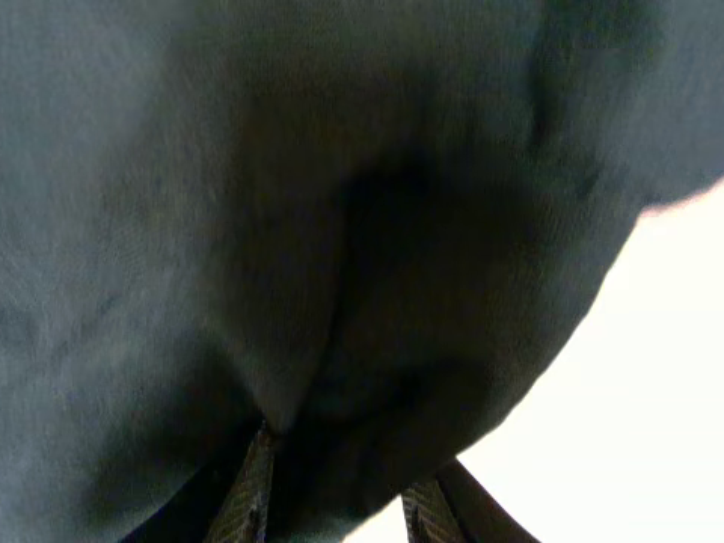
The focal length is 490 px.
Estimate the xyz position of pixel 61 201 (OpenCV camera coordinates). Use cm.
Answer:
(-5.2, -1.2, 8.3)

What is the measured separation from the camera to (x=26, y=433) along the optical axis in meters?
0.100

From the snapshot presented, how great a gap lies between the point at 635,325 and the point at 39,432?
0.118 metres

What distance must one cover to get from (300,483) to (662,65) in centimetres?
9.4

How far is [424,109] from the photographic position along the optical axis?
0.077m

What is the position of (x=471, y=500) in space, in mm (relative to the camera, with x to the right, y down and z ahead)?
(14, 30, 64)

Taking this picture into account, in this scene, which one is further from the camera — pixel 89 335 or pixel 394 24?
pixel 89 335

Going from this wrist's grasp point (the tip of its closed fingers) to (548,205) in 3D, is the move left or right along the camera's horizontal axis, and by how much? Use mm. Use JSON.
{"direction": "right", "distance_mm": 35}

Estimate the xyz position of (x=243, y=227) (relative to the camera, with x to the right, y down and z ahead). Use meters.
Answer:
(-0.020, -0.008, 0.084)

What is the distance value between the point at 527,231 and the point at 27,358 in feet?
0.322

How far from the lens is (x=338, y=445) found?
0.095 metres

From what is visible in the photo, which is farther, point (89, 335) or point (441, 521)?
point (89, 335)

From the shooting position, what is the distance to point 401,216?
8.6cm

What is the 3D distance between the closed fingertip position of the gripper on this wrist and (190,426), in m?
0.030

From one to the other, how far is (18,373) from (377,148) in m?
0.085

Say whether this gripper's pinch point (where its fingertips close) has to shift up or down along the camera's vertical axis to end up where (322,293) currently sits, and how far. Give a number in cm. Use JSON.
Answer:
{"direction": "up", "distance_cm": 3.0}

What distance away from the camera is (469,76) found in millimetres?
75

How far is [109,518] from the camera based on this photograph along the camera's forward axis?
106 mm

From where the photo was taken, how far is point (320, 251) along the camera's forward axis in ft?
0.287

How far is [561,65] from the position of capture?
72 millimetres

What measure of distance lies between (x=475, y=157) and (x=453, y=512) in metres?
0.052

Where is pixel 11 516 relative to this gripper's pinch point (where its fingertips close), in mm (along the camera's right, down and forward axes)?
(-76, 22, 13)

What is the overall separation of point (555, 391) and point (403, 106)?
0.190 feet

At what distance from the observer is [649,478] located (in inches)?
3.74
